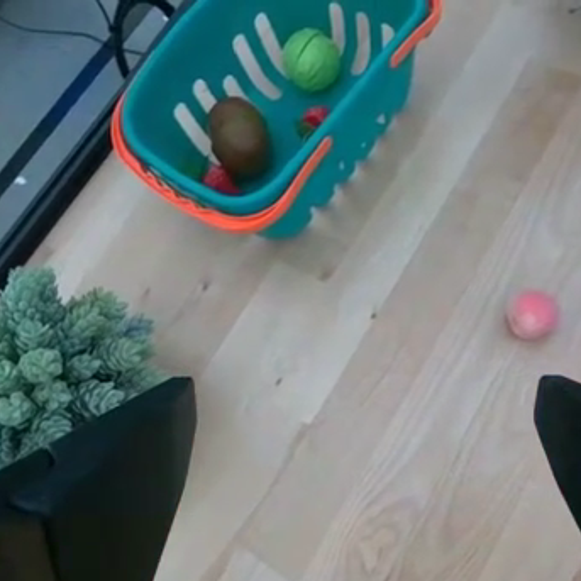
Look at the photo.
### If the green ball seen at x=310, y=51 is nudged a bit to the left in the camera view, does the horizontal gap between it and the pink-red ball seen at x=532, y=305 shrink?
no

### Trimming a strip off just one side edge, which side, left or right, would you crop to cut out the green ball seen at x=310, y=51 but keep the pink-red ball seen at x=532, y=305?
left

